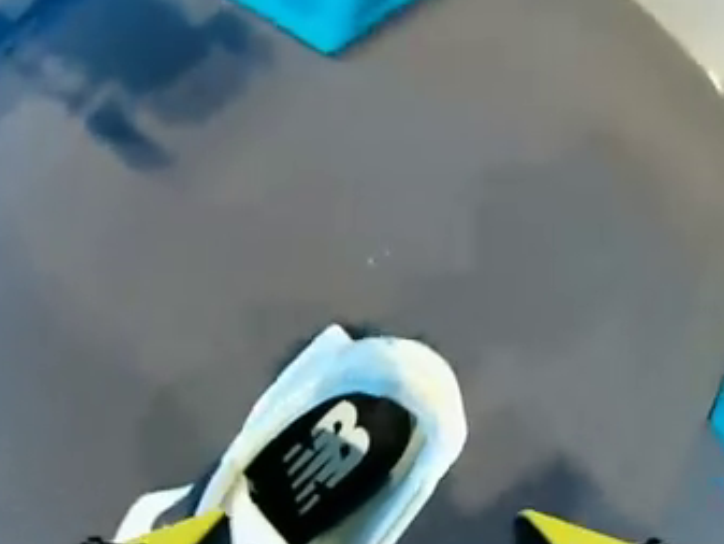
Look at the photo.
[request] How far away from the viewer does pixel (323, 50) sit (cm)? Just the number.
[reply] 29.1
[request] How far away from the viewer does pixel (293, 493) sit (cm)? Just the number.
[reply] 20.3
[request] How far away from the viewer does pixel (677, 478) sit (cm)? Just the number.
[reply] 27.2
[request] How far away from the viewer does pixel (471, 250) sit (cm)? Just the number.
[reply] 28.1
[request] How far away from the viewer does pixel (142, 469) sit (cm)? Just the number.
[reply] 23.0
